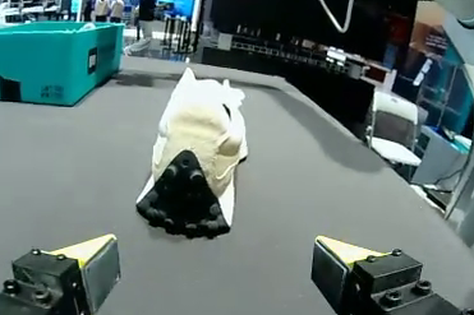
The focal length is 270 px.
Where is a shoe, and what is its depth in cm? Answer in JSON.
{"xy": [188, 195], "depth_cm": 21.6}
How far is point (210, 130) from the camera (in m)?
0.212
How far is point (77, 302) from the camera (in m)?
0.061
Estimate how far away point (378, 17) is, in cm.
258.4
